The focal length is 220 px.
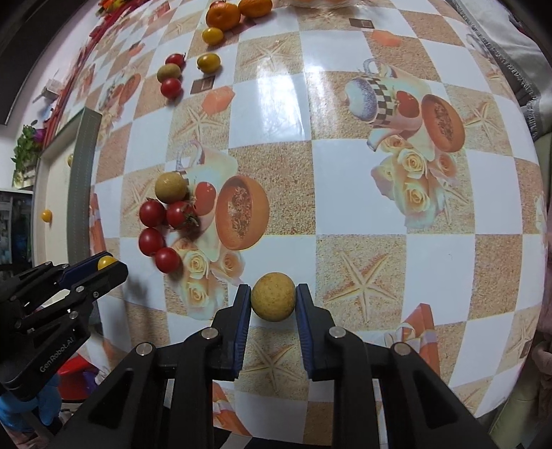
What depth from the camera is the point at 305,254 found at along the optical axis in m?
0.14

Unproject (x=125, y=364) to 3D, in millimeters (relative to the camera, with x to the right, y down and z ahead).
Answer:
(-53, 48, 51)

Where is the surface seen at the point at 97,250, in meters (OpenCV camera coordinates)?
(-0.210, 0.027, 0.193)

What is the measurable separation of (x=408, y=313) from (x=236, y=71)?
0.24 m

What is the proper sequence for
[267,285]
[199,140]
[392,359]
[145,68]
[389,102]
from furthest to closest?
[145,68] → [199,140] → [389,102] → [267,285] → [392,359]

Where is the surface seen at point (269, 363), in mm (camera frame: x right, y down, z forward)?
(-4, 105, 142)

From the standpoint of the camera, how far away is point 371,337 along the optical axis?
0.419 ft

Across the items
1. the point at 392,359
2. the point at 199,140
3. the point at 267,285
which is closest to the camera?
the point at 392,359

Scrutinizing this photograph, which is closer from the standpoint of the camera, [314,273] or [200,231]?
[314,273]

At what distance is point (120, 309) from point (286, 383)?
18.6 cm

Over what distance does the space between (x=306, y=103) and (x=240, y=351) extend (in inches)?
6.46

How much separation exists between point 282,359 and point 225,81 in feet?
0.78

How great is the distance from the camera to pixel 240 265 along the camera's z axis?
15.2 centimetres

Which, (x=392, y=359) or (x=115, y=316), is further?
(x=115, y=316)

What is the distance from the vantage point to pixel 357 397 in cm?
4.3

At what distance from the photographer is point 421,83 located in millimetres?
126

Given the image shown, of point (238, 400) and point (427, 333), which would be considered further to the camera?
point (238, 400)

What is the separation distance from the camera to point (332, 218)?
0.459 ft

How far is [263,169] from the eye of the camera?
0.15 m

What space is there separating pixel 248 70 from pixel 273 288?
181 mm

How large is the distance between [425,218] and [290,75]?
151 millimetres

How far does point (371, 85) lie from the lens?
0.450 ft

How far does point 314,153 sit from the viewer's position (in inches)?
5.70
